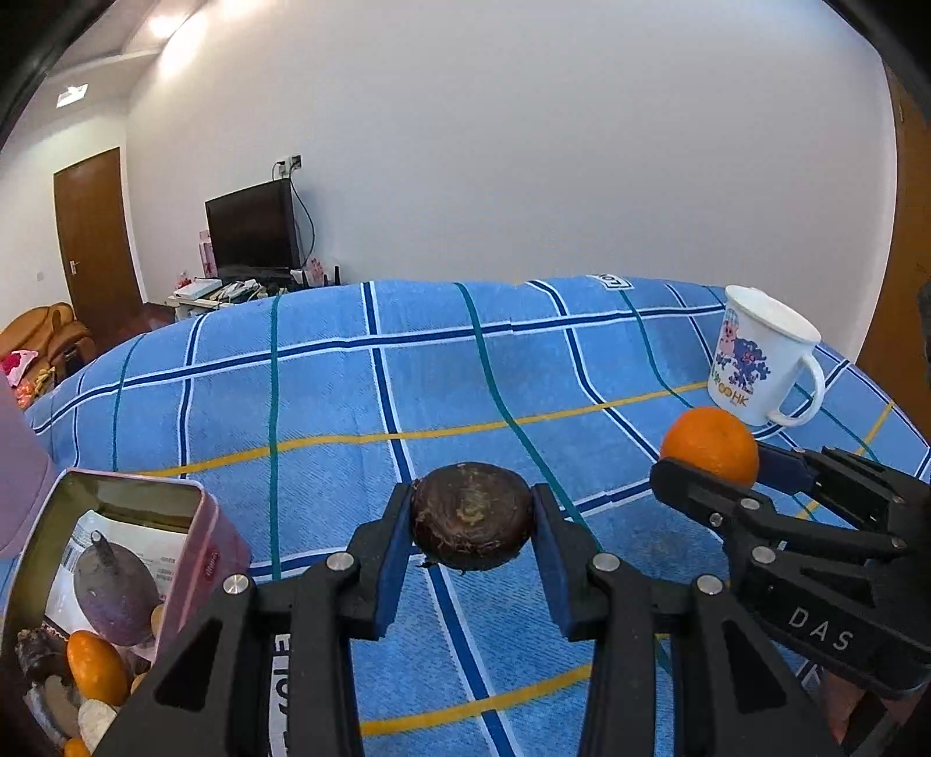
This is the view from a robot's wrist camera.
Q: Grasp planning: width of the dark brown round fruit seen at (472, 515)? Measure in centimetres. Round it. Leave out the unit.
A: 4
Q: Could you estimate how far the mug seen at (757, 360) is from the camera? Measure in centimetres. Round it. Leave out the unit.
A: 21
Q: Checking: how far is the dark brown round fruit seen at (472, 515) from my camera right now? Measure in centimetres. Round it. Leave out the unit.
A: 10
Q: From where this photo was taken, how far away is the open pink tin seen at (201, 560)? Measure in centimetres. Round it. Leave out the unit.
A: 10
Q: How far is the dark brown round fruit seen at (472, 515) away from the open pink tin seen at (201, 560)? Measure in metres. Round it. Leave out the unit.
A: 0.11
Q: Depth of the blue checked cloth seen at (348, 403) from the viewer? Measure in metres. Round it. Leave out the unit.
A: 0.23
